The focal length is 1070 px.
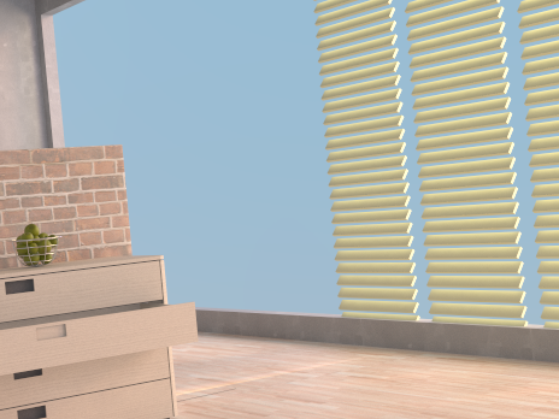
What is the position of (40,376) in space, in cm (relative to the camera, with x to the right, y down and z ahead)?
(-81, 57, 355)

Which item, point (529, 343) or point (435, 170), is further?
point (435, 170)

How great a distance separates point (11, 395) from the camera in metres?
3.48

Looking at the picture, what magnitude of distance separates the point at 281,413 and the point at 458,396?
65cm

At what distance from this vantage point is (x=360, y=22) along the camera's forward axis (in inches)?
211

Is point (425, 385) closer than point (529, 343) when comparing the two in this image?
Yes

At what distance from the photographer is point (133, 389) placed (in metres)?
3.77

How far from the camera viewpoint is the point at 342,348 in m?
5.43

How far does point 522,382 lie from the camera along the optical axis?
4164 millimetres

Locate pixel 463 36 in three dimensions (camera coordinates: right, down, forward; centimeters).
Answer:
(81, -76, 486)

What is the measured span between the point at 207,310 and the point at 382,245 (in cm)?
161

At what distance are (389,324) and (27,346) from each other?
7.91 feet

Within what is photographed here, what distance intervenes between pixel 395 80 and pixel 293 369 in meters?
1.47

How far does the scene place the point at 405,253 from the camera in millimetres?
5242

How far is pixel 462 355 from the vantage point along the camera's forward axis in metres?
4.91

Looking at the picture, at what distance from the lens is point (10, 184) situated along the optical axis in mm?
3999

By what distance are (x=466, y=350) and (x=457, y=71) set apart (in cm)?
126

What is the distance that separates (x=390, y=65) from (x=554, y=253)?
1.26m

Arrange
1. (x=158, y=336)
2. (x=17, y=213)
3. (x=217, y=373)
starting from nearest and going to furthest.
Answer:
(x=158, y=336) < (x=17, y=213) < (x=217, y=373)

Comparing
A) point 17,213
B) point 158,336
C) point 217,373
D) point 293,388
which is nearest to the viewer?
point 158,336

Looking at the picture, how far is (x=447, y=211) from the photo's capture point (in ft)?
16.4

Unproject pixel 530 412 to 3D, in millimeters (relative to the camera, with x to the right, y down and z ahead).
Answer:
(829, 675, 3615)
